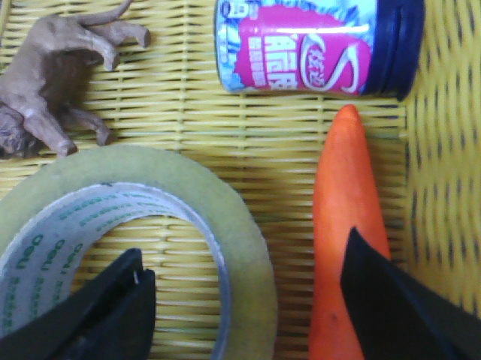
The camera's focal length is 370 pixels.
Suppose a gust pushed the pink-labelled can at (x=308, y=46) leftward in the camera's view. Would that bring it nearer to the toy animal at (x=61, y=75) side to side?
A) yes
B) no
A
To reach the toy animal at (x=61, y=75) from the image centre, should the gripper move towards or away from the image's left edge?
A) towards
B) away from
A
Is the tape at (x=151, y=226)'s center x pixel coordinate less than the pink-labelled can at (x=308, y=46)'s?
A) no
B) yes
B
